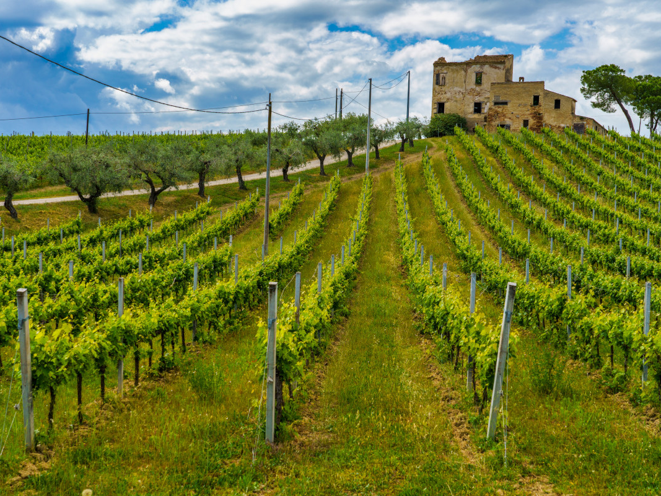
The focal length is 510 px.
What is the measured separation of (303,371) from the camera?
8539 mm

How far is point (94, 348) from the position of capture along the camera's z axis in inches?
310

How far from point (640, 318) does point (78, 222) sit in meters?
29.9

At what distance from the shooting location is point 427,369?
11170 millimetres

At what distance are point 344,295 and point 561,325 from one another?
6.34 meters

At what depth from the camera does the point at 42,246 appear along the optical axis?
25.8 m

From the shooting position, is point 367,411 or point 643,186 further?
point 643,186

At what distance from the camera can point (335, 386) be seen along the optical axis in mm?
9902

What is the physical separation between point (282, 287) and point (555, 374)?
10.7 m

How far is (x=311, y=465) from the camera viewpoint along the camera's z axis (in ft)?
23.1

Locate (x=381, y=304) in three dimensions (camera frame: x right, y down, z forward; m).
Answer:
(1.64, 1.84, 16.51)

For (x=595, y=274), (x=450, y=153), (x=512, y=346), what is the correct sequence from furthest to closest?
(x=450, y=153) > (x=595, y=274) > (x=512, y=346)

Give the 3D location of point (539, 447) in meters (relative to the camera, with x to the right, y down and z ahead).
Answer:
(3.10, 2.96, 7.61)

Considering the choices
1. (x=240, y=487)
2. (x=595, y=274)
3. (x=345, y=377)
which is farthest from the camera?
(x=595, y=274)

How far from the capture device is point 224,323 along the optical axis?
1379cm

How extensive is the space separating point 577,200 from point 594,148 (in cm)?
1715

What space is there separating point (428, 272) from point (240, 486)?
11.5m

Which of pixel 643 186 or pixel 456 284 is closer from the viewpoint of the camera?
pixel 456 284

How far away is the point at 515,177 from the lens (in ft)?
135

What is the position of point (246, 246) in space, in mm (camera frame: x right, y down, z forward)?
(-4575, -84, 27491)

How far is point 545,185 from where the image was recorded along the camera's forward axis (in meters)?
39.2

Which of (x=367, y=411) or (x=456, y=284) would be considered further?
(x=456, y=284)

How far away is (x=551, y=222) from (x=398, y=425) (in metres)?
24.0
